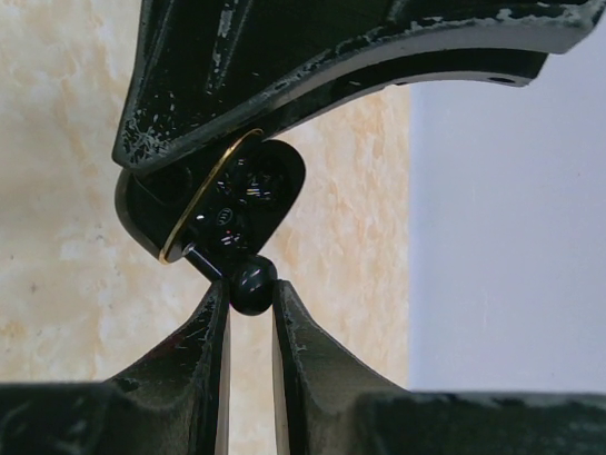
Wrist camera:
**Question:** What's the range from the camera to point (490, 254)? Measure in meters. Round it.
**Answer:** 0.62m

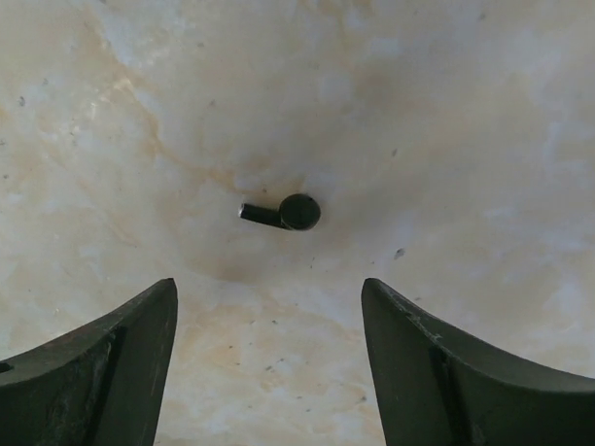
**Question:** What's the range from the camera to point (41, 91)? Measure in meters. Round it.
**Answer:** 0.15m

